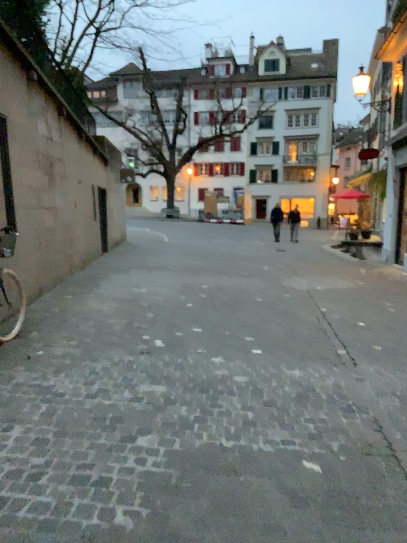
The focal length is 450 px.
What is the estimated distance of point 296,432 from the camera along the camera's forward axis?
2801 mm

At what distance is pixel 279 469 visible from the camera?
240 centimetres

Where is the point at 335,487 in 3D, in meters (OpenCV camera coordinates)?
(0.66, 1.10, 2.25)

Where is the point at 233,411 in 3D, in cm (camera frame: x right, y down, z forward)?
(21, 99, 307)

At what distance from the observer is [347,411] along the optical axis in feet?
10.3

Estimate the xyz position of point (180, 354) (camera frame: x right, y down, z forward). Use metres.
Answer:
(-0.21, 0.82, 4.21)

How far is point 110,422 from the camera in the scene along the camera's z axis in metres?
2.82

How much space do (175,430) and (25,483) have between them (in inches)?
35.4

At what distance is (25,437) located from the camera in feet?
8.55

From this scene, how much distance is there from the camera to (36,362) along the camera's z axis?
3.81m

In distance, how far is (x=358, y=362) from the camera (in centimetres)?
418

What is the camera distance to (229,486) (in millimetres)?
2238

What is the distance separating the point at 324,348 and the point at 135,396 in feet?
7.15

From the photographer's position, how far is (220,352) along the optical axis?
14.2 feet

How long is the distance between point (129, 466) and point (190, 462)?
0.32 meters

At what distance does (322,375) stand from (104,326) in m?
2.42
